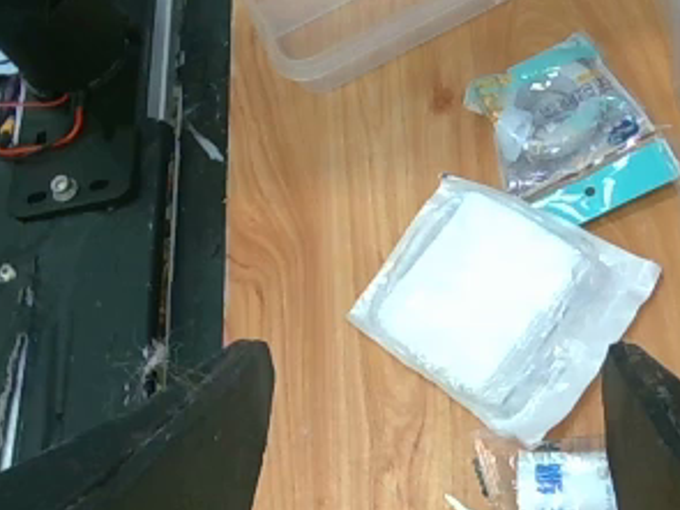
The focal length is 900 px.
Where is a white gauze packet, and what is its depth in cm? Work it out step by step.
Location: (496, 298)
Edge pixels: (442, 386), (558, 220)
Size in the image = √((558 − 442)² + (386 − 220)²) = 203 px
True size ≈ 9.0 cm
Depth = focal length × true size ÷ size in the image = 900 × 9.0 ÷ 203 = 39.9 cm
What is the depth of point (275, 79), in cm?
48.5
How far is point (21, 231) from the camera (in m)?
0.463
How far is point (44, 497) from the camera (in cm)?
8.4
